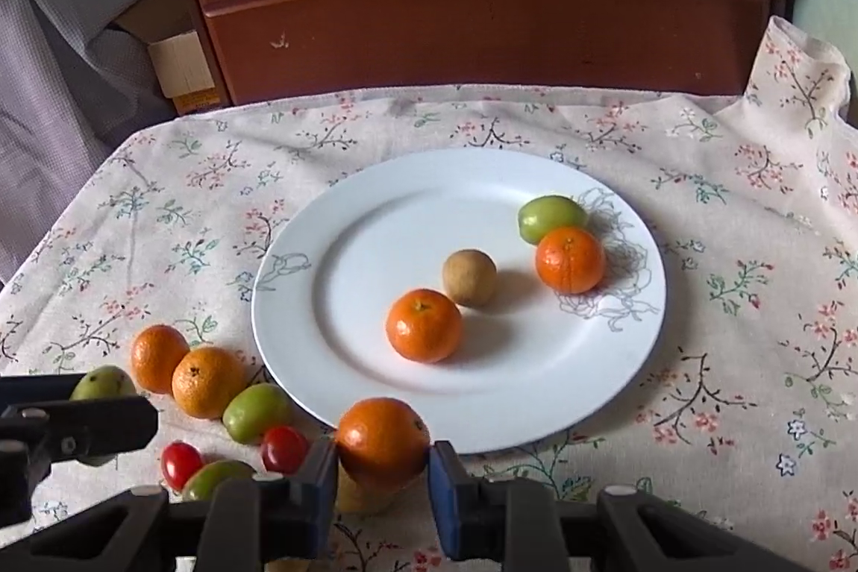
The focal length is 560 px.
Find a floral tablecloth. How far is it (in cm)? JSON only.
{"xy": [760, 342], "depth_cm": 22.0}
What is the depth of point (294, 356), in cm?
25.2
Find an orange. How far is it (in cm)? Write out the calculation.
Position in the image: (383, 441)
Opposite edges: (347, 410), (415, 478)
Span in the image = sqrt((415 - 347)^2 + (478 - 410)^2) = 96 px
True span: about 2.5 cm
Distance from the camera = focal length * true span / span in the image = 560 * 2.5 / 96 = 14.6 cm
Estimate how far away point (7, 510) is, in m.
0.094
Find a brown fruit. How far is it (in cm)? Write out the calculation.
Position in the image: (468, 277)
Opposite edges: (469, 249), (469, 307)
Span in the image = 307 - 249 = 58 px
True span: about 2.7 cm
Distance from the camera = focal length * true span / span in the image = 560 * 2.7 / 58 = 26.1 cm
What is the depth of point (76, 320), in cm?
32.1
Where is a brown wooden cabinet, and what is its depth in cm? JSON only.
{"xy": [492, 15], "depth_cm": 34.3}
